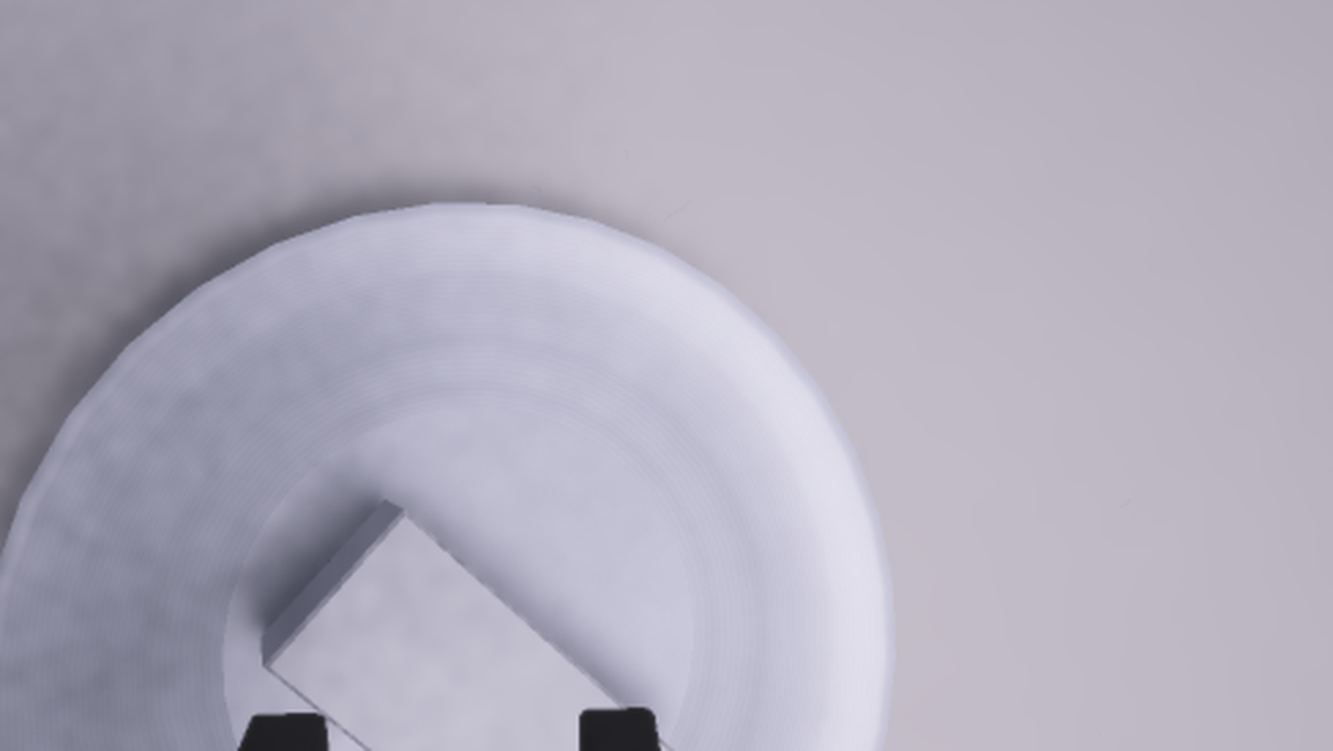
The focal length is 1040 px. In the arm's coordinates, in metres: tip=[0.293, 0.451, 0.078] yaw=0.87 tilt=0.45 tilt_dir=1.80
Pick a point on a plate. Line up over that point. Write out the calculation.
Plate: pixel (547, 482)
Spot straight below the gripper: (383, 635)
Error right in the picture ≈ 0.039 m
Error up in the picture ≈ 0.024 m
Picture right, in the arm's axes = (cos(yaw), sin(yaw)) = (cos(0.87), sin(0.87)) = (0.645, 0.764)
Picture up, in the arm's axes = (-sin(yaw), cos(yaw)) = (-0.764, 0.645)
Move = error right * picture right + error up * picture up = 0.039 * (0.645, 0.764) + 0.024 * (-0.764, 0.645) = (0.007, 0.045) m
Goal = tip + move = (0.293, 0.451) + (0.007, 0.045) = (0.300, 0.496) m
Length of the move = sqrt(0.007^2 + 0.045^2) = 0.046 m
Already lined up (within 0.02 m)? 0.046 >= 0.02, so no
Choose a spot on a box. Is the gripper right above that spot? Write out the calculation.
Box: pixel (454, 697)
Spot straight below the gripper: (383, 635)
Error right in the picture ≈ 0.012 m
Error up in the picture ≈ -0.012 m
Picture right, in the arm's axes = (cos(yaw), sin(yaw)) = (cos(0.87), sin(0.87)) = (0.645, 0.764)
Picture up, in the arm's axes = (-sin(yaw), cos(yaw)) = (-0.764, 0.645)
Move = error right * picture right + error up * picture up = 0.012 * (0.645, 0.764) + (-0.012) * (-0.764, 0.645) = (0.017, 0.001) m
Goal = tip + move = (0.293, 0.451) + (0.017, 0.001) = (0.310, 0.452) m
Length of the move = sqrt(0.017^2 + 0.001^2) = 0.017 m
Lined up (within 0.02 m)? 0.017 < 0.02, so yes
